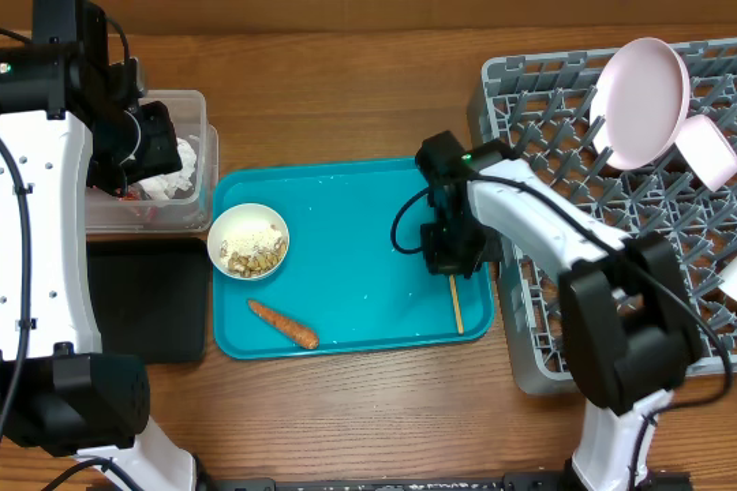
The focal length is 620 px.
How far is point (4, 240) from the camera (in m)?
0.434
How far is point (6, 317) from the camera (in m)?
0.423
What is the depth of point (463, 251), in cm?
78.7
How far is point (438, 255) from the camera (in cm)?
81.4
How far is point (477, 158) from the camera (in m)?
0.659
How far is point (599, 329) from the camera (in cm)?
48.3
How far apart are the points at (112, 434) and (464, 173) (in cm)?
40.6
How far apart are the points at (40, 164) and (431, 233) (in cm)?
50.9
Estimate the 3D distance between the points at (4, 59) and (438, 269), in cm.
53.6
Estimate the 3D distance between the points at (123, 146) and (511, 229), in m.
0.380
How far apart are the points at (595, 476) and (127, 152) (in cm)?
57.7
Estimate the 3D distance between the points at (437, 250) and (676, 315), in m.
0.358
